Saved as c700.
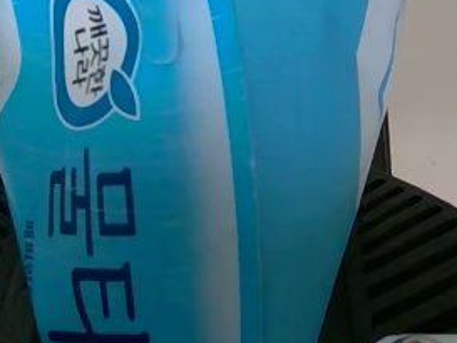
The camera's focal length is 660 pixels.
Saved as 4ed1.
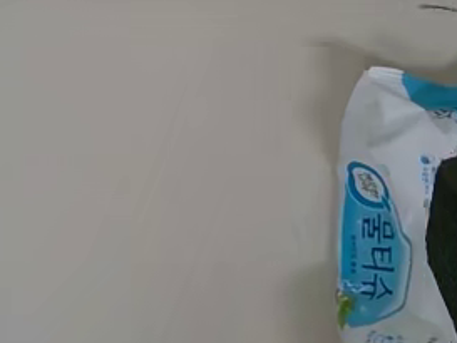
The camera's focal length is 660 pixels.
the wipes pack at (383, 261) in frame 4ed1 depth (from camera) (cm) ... 26.5
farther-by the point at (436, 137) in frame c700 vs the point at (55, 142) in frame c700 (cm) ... 13.3
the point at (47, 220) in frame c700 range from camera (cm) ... 8.6
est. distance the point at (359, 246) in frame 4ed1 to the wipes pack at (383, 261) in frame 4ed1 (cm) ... 1.2
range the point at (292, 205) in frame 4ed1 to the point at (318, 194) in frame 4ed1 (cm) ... 1.3
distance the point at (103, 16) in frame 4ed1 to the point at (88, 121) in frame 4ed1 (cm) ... 4.3
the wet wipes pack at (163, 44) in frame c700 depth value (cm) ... 8.0
